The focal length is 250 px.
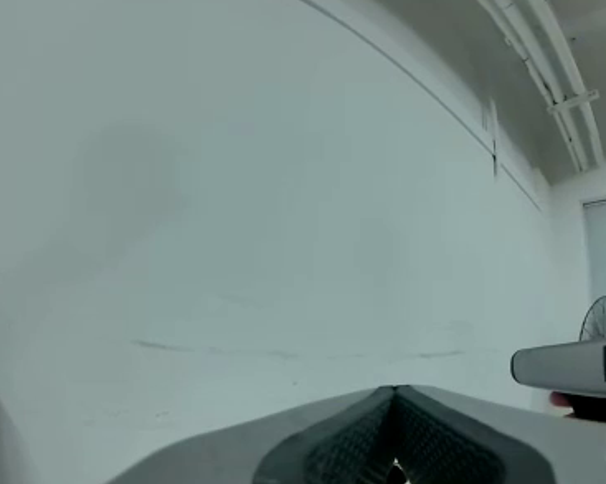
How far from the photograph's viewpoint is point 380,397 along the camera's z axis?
0.087 metres

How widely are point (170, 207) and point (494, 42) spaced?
8.298 ft

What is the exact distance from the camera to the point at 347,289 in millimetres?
638

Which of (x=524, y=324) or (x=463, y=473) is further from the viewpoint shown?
(x=524, y=324)

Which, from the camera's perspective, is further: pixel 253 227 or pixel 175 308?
pixel 253 227

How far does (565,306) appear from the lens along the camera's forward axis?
1337 millimetres

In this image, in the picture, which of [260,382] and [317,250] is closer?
[260,382]

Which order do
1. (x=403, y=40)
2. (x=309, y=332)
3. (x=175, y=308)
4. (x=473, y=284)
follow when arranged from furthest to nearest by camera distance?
(x=403, y=40) > (x=473, y=284) > (x=309, y=332) > (x=175, y=308)

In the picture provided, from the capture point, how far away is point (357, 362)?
0.603 metres

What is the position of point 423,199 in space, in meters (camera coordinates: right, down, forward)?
(0.428, -0.166, 0.831)

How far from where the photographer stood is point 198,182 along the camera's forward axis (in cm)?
55.1

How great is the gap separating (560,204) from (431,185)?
217.9 cm

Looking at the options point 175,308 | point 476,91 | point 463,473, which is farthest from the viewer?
point 476,91

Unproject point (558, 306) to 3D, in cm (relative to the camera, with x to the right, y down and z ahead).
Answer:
(223.9, 56.4, 140.4)

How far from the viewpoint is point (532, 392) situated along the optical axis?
0.985 metres

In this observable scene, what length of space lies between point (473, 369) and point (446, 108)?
1.268 m

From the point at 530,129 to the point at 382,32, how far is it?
88.04 inches

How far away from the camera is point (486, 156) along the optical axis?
3.751ft

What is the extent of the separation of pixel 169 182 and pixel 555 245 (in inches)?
112.23

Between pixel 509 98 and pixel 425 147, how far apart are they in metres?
1.864

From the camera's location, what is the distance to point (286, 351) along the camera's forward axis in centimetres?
54.6

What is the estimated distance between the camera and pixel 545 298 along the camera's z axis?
125.6 cm

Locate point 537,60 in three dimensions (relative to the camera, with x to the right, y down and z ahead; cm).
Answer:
(132.6, -122.9, 92.3)
